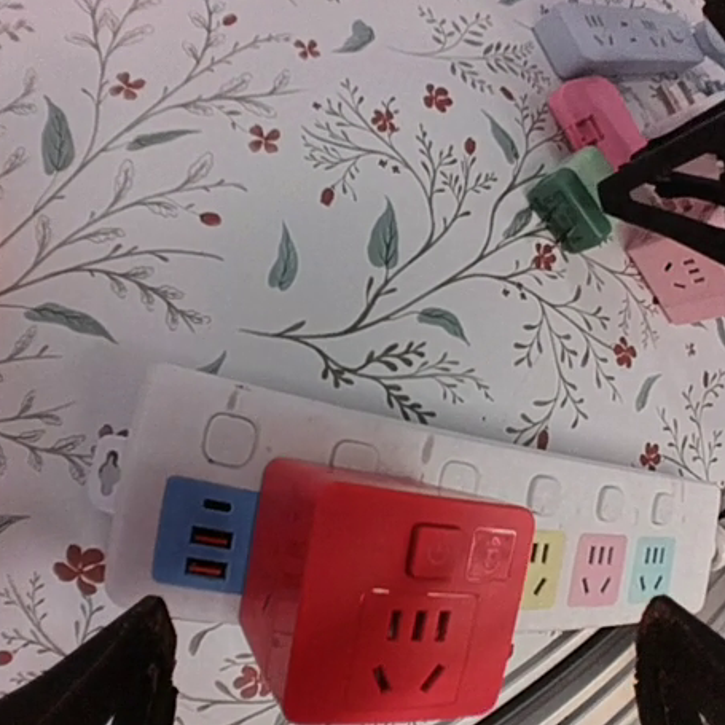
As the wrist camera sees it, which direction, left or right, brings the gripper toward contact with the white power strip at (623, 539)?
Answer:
right
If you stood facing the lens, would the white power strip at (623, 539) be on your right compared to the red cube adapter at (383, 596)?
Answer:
no
